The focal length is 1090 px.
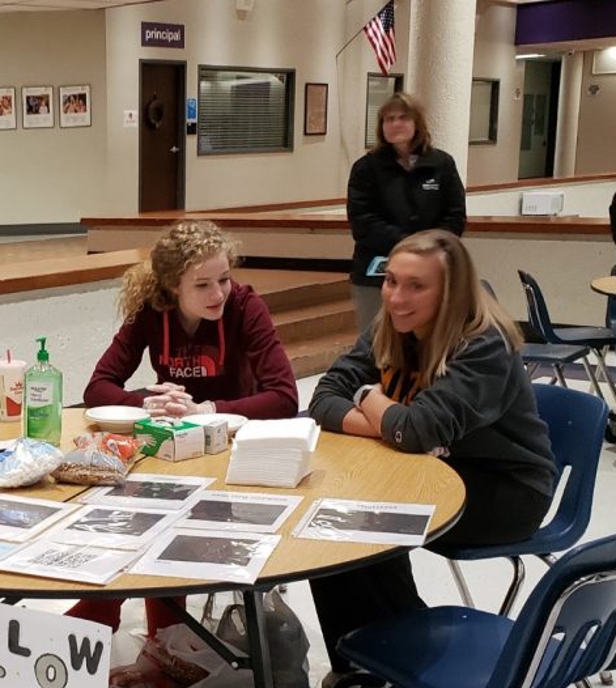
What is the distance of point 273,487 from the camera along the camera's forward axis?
7.27 ft

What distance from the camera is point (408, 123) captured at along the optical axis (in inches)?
197

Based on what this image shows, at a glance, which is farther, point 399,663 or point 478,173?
point 478,173

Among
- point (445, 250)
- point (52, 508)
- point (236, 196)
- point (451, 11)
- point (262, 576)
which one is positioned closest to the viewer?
point (262, 576)

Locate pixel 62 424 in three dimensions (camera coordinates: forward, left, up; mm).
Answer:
(2616, 595, -194)

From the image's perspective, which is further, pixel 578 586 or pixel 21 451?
pixel 21 451

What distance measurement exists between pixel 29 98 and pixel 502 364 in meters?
11.1

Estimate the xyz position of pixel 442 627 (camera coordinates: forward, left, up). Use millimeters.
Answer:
(2165, -270, -567)

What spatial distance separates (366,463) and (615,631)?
0.65m

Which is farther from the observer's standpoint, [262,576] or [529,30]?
[529,30]

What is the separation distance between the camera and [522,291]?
756 cm

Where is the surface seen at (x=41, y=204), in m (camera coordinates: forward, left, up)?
(12.82, 3.13, 1.63)

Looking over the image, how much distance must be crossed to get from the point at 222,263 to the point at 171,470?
71cm

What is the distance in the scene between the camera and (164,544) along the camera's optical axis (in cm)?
187

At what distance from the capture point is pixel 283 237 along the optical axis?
874 cm

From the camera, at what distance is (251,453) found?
2.22 meters

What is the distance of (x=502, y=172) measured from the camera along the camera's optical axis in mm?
16333

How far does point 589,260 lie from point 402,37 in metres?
8.13

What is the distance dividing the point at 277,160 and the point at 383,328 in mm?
11050

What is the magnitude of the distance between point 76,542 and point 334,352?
5.10 m

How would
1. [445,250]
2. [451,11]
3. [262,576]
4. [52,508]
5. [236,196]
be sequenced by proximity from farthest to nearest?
[236,196]
[451,11]
[445,250]
[52,508]
[262,576]

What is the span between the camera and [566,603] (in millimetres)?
1784

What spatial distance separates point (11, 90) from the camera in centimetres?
1258
